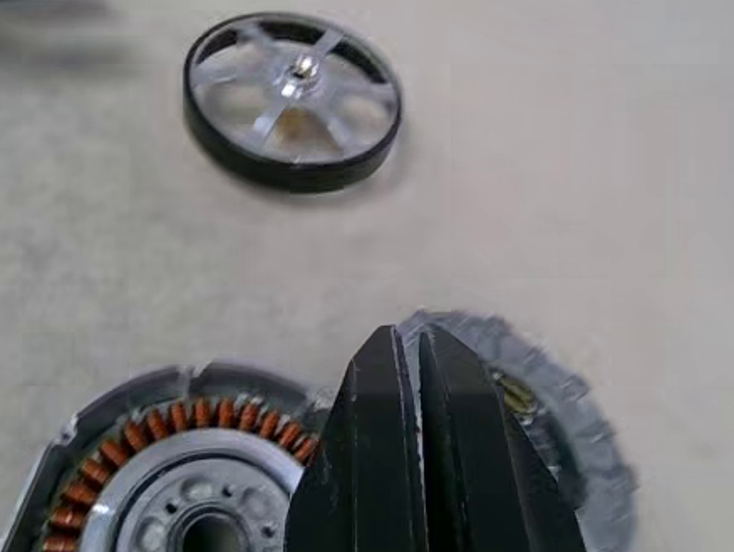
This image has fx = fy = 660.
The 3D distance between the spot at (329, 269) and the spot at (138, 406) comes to 8.4cm.
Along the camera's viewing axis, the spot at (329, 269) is 22.5cm out.
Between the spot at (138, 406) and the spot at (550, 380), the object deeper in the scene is the spot at (550, 380).
